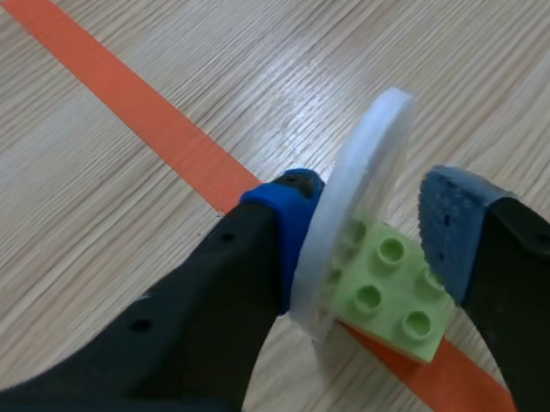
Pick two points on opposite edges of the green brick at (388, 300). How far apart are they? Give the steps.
Actual size ~ 3.0 cm
Edges: (370, 334), (419, 245)
Size in the image = sqrt((419 - 370)**2 + (334 - 245)**2) = 102 px
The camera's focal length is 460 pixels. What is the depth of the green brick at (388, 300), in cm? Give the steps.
Distance = focal length * actual size / size in the image = 460 * 3.0 / 102 = 13.5 cm
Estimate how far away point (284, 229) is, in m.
0.106
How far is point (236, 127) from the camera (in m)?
0.196
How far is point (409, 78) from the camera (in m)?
0.198
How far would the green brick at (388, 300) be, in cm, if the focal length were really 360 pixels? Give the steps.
Distance = focal length * actual size / size in the image = 360 * 3.0 / 102 = 10.6 cm
